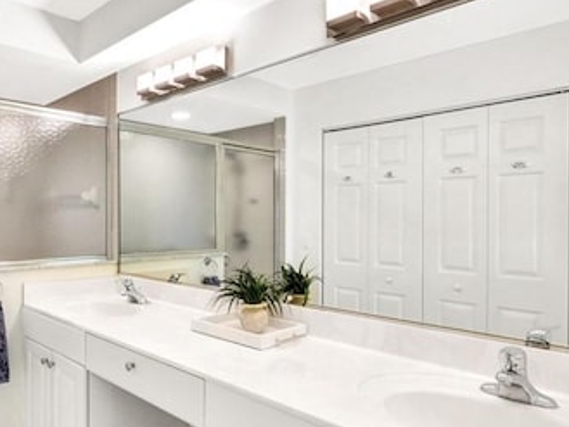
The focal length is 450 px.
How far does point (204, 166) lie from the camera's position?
2160 millimetres

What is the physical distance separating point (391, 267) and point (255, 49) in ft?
3.16

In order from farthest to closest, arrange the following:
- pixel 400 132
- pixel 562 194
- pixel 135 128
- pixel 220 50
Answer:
1. pixel 135 128
2. pixel 220 50
3. pixel 400 132
4. pixel 562 194

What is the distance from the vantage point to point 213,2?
5.39ft

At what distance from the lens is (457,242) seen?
1.40 metres

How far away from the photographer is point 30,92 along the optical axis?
2.28 m

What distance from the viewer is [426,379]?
1289 millimetres

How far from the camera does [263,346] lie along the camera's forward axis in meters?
1.49

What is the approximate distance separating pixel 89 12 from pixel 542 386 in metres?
2.14

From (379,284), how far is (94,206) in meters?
1.62

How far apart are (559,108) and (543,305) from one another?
0.48 meters

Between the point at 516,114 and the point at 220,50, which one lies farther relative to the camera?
the point at 220,50

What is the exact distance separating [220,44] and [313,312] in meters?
1.15

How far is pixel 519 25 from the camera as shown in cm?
132

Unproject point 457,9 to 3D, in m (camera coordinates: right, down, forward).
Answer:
(0.45, -0.55, 1.38)

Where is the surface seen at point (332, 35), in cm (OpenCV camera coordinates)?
(14, -59, 158)

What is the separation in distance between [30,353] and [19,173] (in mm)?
892

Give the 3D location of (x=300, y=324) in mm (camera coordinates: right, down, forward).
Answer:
(41, 401, 1667)

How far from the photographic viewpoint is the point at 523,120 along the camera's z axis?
1314mm

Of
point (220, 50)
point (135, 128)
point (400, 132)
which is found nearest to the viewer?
point (400, 132)

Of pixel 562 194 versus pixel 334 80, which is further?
pixel 334 80

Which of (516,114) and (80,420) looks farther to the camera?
(80,420)

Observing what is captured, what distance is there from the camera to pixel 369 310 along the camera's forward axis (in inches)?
61.0
